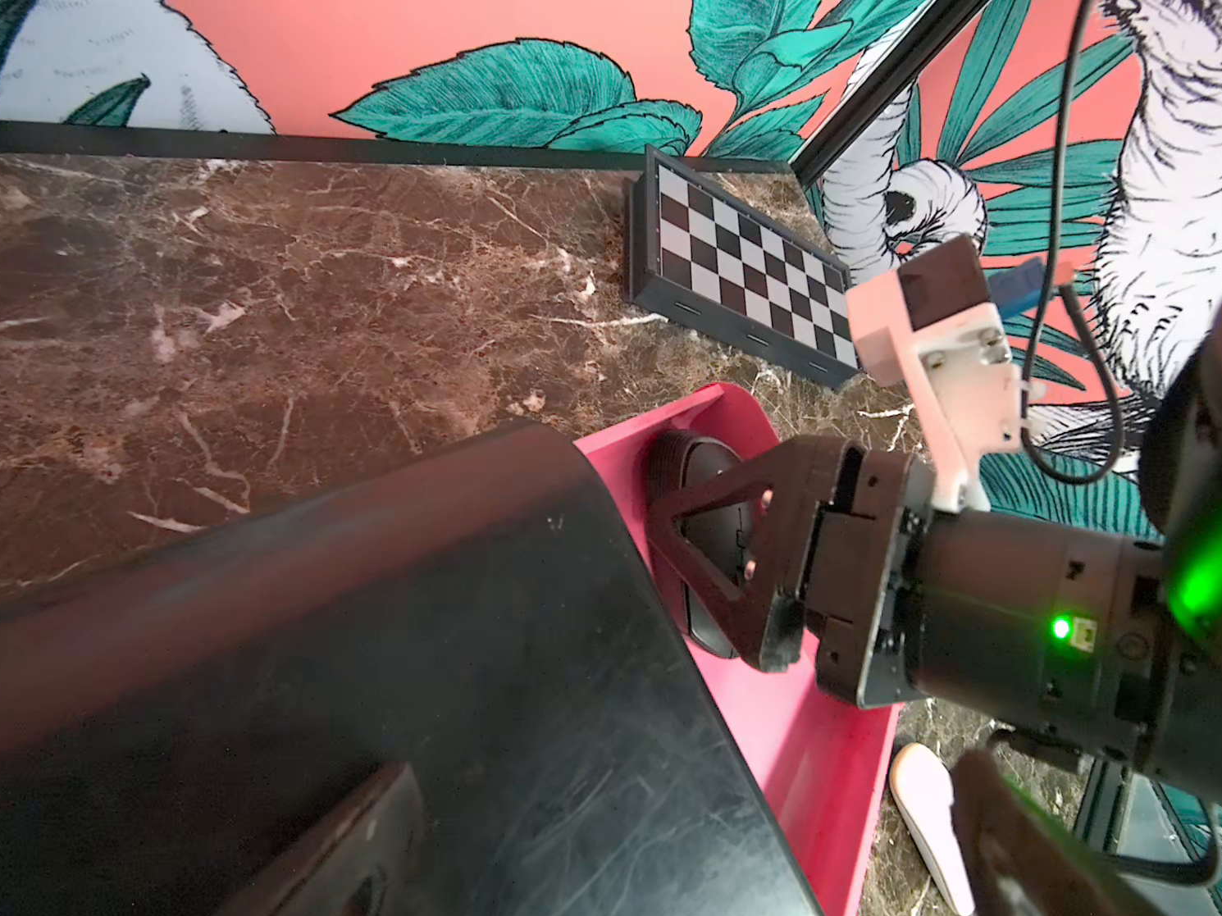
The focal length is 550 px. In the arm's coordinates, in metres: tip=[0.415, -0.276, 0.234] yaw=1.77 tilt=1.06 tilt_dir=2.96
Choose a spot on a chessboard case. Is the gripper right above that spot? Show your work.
Chessboard case: pixel (721, 271)
Spot straight below the gripper: (601, 788)
Gap right in the image ≈ 0.151 m
Gap up in the image ≈ 0.353 m
Image right, in the arm's axes = (cos(yaw), sin(yaw)) = (cos(1.77), sin(1.77)) = (-0.198, 0.980)
Image up, in the arm's axes = (-sin(yaw), cos(yaw)) = (-0.980, -0.198)
Move = gap right · image right + gap up · image up = 0.151 · (-0.198, 0.980) + 0.353 · (-0.980, -0.198) = (-0.376, 0.078) m
Goal = tip + move = (0.415, -0.276) + (-0.376, 0.078) = (0.039, -0.198) m
Distance to move = √((-0.376)² + 0.078²) = 0.384 m
Lined up (within 0.02 m)? 0.384 ≥ 0.02, so no
